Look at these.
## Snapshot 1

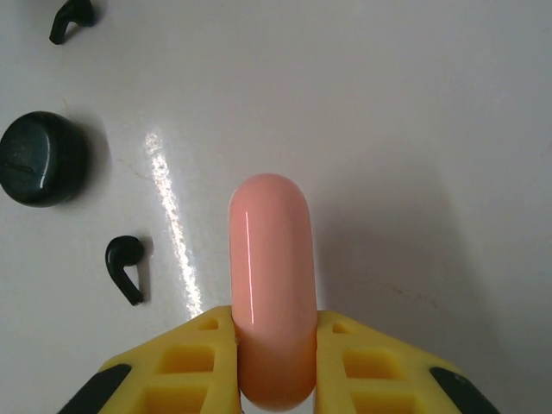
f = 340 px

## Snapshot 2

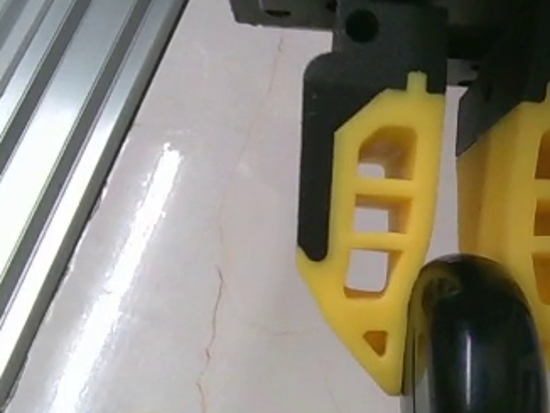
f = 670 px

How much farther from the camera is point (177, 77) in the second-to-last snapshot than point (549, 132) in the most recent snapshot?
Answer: 4.7 centimeters
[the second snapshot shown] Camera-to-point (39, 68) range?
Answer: 33.6 centimeters
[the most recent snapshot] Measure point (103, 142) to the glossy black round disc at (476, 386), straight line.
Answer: 25.0 centimeters
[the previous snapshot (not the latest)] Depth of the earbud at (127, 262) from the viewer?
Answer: 15.7 centimeters
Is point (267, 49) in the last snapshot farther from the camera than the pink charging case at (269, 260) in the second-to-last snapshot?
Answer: yes
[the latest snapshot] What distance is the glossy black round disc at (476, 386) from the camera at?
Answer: 10.3 centimeters
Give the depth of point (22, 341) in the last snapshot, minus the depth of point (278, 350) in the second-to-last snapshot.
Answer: 21.2 centimeters
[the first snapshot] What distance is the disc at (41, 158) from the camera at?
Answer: 16.2 centimeters
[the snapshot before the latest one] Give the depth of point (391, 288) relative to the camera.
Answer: 12.9 centimeters
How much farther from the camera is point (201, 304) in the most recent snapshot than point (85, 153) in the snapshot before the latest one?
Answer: 11.1 centimeters
